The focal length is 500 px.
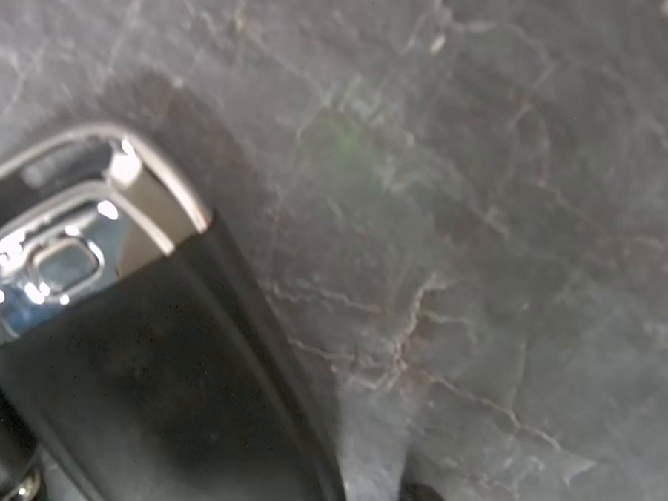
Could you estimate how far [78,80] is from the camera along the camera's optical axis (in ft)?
0.21

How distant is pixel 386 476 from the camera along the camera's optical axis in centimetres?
9.9

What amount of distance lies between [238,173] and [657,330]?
0.07m

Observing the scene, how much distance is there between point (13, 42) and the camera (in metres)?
0.06

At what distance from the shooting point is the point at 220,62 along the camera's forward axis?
68 millimetres

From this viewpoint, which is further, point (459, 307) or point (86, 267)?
point (459, 307)

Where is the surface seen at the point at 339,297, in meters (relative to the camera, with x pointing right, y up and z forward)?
(0.000, -0.007, 0.084)

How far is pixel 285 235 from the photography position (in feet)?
0.26

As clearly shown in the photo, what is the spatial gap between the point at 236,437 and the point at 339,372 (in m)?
0.02

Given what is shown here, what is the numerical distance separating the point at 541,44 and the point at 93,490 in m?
0.09

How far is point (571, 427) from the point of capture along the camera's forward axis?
10.3 centimetres

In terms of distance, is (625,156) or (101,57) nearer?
(101,57)

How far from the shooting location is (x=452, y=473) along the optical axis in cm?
10.1

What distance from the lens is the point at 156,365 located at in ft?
0.21

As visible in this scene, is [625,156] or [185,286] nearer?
[185,286]

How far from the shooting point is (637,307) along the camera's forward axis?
0.10 m

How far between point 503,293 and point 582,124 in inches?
1.04

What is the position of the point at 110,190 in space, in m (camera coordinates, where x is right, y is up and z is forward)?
(-0.028, 0.007, 0.058)

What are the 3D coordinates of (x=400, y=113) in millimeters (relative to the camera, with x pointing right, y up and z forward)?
(9, 19, 76)

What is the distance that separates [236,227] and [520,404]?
0.06 m

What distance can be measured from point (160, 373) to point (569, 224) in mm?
66
